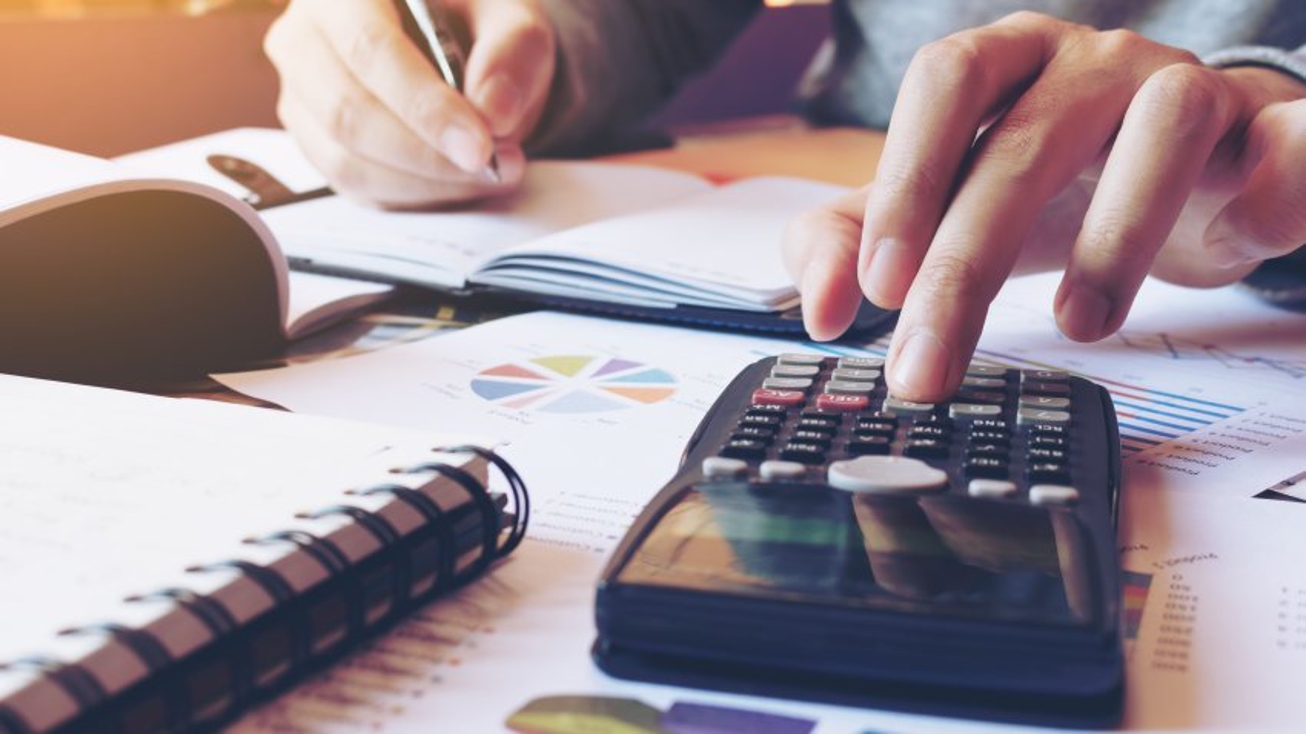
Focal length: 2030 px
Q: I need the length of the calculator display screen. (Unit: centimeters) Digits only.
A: 7.0
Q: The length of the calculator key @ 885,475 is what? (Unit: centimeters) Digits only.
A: 2.1
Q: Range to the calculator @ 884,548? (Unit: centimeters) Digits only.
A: 32.2
